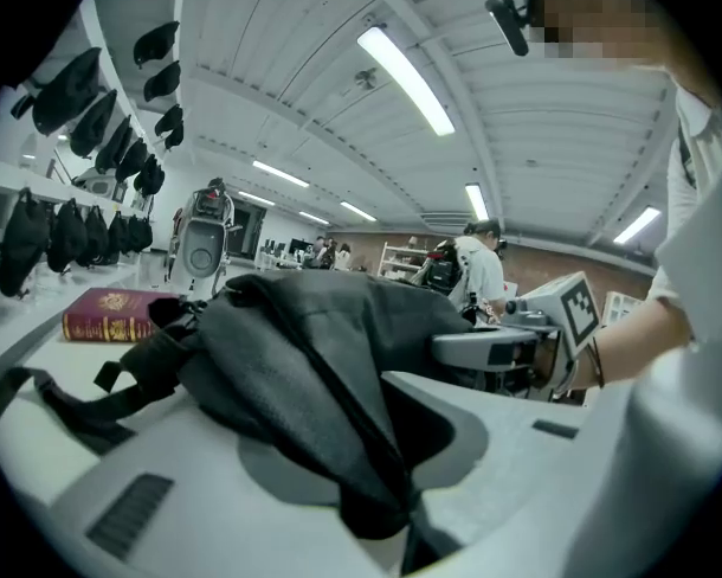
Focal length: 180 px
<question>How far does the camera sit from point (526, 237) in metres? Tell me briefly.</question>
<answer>From where the picture was taken, point (526, 237) is about 3.14 m away.</answer>
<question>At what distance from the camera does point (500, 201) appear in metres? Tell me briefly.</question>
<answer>The range from the camera to point (500, 201) is 2.46 m.</answer>
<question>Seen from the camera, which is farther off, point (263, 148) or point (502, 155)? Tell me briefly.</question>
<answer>Measured from the camera, the farther of point (263, 148) and point (502, 155) is point (263, 148).</answer>
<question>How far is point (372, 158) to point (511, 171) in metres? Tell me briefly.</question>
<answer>Point (511, 171) lies at a distance from point (372, 158) of about 2.30 m.</answer>
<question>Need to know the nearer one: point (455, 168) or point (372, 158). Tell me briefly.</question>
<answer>Between point (455, 168) and point (372, 158), the one that comes first in depth is point (455, 168).</answer>
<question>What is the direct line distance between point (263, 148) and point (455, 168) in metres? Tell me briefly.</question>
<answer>In the real scene, point (263, 148) and point (455, 168) are separated by 3.72 m, point to point.</answer>
